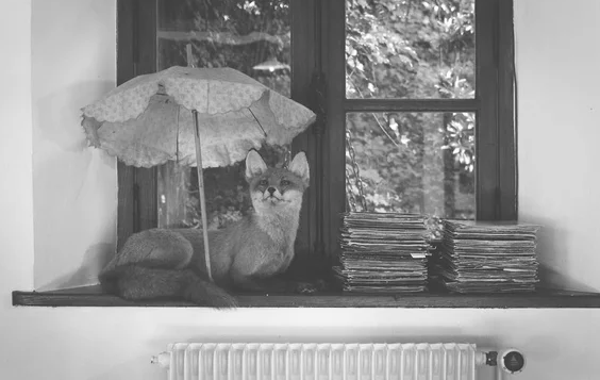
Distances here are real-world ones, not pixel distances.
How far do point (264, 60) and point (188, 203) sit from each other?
2.62 feet

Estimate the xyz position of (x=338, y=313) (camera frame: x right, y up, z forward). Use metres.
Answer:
(0.16, -0.50, 2.32)

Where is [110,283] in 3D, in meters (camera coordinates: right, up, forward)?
(-0.78, -0.39, 2.36)

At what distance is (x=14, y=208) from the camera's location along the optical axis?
227cm

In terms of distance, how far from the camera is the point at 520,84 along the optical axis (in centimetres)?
270

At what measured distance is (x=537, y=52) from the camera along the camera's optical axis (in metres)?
2.60

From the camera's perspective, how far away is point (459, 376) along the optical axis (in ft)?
7.23

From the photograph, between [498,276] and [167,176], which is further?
[167,176]

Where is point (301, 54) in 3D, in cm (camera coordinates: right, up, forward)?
(1, 66, 278)

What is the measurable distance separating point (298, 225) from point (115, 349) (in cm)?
93

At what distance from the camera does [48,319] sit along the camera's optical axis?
232 centimetres

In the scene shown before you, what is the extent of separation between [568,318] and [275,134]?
144cm

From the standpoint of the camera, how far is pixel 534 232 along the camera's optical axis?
2.39 metres

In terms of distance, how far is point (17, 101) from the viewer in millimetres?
2263

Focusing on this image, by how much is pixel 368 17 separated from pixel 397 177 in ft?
2.60

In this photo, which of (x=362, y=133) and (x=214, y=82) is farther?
(x=362, y=133)

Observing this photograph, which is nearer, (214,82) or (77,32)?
(214,82)

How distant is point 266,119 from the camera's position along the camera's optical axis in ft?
8.36

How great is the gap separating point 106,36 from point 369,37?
125 cm

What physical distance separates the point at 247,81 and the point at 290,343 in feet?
3.41

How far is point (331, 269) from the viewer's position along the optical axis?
8.87ft
